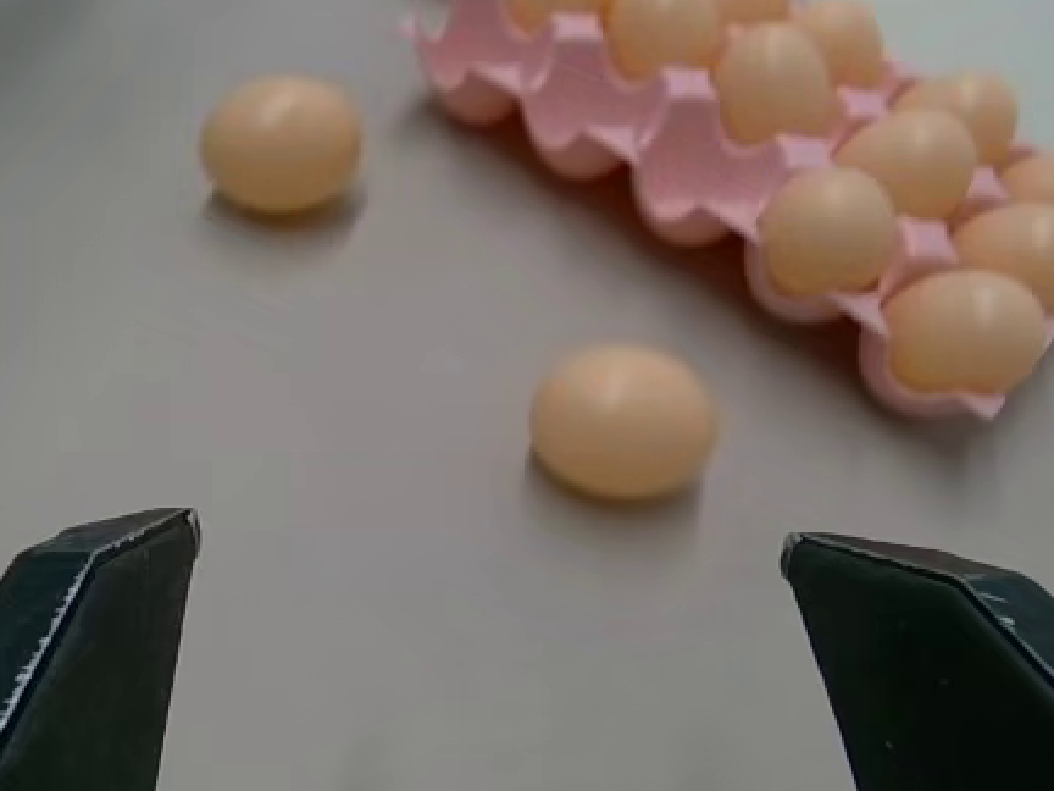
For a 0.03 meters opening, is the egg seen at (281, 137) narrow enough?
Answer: no
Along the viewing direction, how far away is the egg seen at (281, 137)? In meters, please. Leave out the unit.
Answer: 0.273
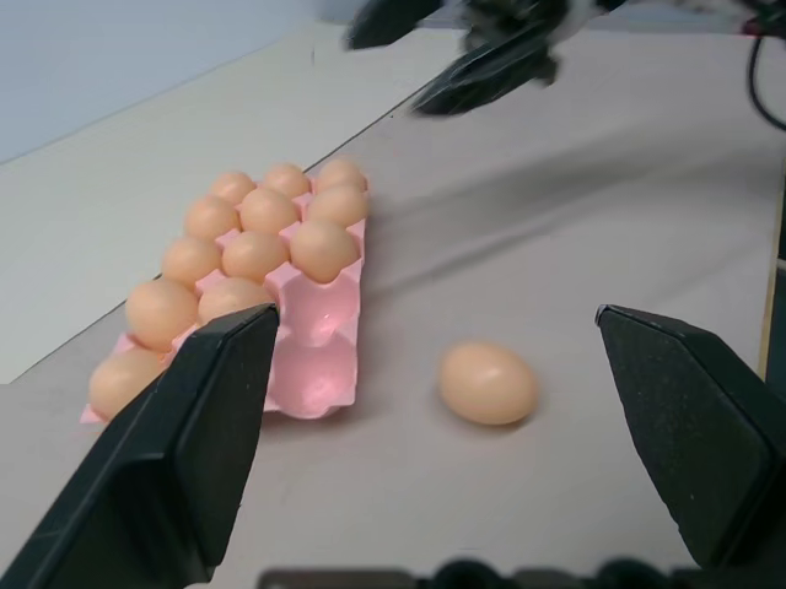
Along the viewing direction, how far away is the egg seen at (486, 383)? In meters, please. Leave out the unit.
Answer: 0.218
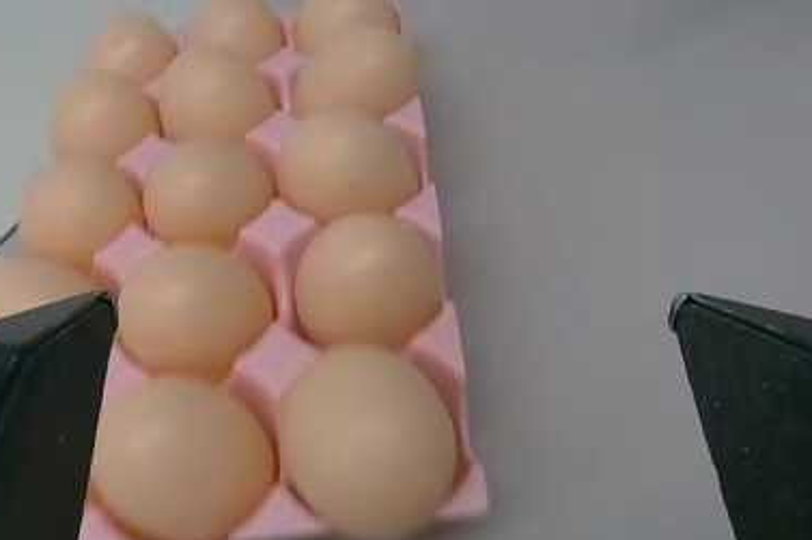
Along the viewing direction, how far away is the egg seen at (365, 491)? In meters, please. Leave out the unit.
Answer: 0.185
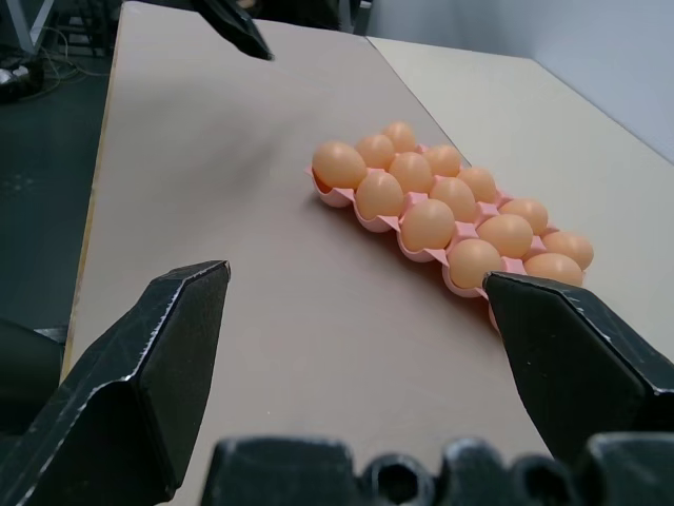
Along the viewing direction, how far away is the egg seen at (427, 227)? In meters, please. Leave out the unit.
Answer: 0.305
